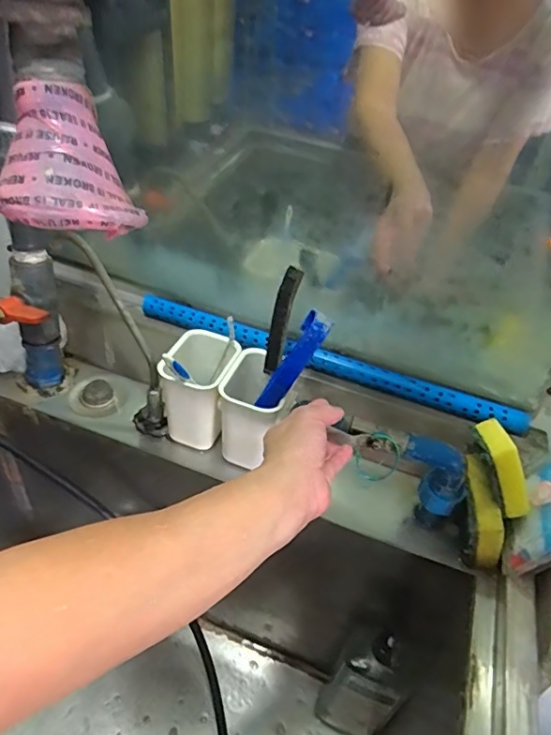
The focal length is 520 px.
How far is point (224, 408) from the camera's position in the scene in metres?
0.56

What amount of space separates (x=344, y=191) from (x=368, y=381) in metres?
0.23

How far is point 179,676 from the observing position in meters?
0.81

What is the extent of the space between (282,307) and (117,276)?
0.861 ft

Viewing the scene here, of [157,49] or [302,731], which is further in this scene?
[157,49]

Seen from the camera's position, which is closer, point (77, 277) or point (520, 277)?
point (520, 277)

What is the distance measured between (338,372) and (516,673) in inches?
13.51

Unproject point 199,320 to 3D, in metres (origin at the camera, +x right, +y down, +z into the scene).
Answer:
(-0.098, -0.061, 0.675)

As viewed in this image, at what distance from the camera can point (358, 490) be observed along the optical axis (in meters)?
0.59

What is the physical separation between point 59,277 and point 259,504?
53.2 centimetres

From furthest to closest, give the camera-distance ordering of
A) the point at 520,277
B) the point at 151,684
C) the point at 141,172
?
the point at 151,684 → the point at 141,172 → the point at 520,277

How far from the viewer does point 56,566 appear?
0.913 feet

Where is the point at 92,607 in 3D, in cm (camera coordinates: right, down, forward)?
(-9.5, 12.5, 27.3)

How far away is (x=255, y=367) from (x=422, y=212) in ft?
1.20

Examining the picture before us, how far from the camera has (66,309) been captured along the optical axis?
2.347 feet

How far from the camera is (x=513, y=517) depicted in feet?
1.73

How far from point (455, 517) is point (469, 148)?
33.72 inches

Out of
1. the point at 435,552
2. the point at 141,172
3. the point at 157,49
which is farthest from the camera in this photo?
the point at 157,49

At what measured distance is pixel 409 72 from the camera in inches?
40.64

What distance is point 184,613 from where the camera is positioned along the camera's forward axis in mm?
316

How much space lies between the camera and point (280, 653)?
2.746ft

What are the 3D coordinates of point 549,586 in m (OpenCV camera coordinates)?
(0.267, 0.213, 0.509)

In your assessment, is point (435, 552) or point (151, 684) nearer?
point (435, 552)
